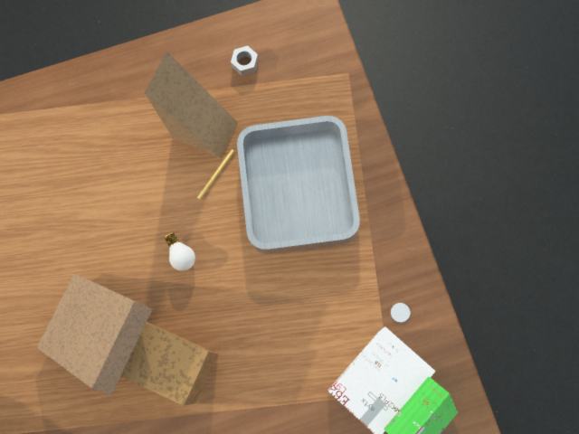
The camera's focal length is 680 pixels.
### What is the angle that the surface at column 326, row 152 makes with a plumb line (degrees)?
90

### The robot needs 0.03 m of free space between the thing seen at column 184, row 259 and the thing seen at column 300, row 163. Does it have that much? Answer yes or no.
yes

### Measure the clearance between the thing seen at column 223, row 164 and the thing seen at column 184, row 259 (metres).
0.04

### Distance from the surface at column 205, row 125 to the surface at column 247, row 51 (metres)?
0.10

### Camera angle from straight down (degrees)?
14

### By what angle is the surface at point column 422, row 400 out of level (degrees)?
20

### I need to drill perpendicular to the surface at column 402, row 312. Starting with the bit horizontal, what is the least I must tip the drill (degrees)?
90

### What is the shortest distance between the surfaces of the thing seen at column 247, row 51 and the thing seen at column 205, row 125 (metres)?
0.05

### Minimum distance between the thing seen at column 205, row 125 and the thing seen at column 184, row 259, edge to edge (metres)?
0.09

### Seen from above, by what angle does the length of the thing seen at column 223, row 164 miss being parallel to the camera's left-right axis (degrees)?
56

